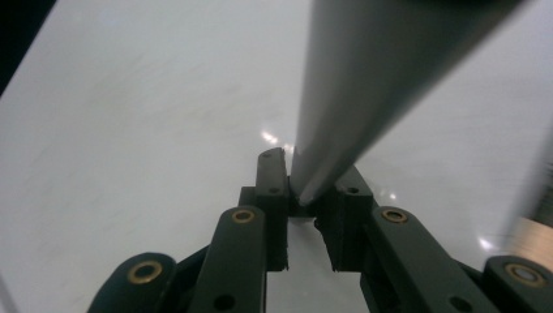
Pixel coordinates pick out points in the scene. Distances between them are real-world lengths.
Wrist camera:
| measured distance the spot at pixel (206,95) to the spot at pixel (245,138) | 1.6 inches. |
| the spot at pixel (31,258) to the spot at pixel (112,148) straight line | 3.6 inches. |
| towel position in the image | Not found. |
